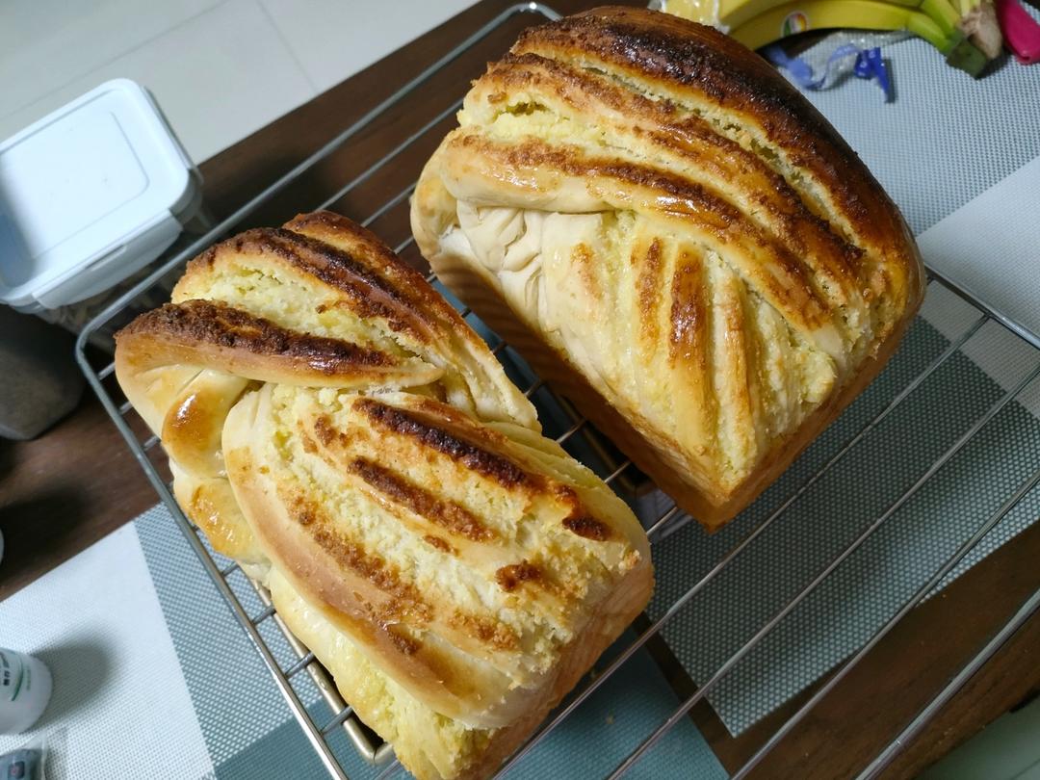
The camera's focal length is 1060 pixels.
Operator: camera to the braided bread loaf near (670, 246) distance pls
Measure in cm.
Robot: 38 cm.
